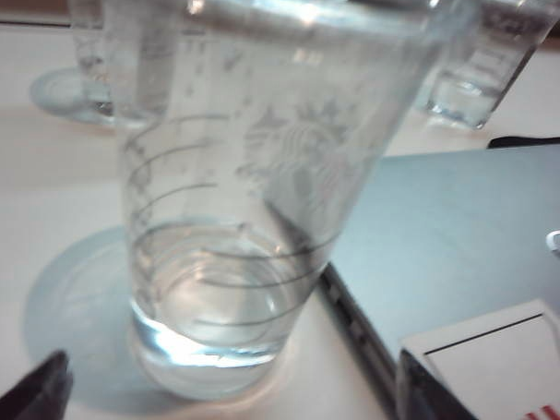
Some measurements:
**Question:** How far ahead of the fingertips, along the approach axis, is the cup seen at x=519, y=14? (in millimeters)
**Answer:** Approx. 334 millimetres.

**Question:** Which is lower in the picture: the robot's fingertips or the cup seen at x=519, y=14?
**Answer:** The robot's fingertips.

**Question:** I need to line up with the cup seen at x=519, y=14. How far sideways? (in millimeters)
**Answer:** Right: 221 millimetres.

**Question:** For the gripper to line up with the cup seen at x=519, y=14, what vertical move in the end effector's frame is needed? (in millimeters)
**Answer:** Up: 43 millimetres.

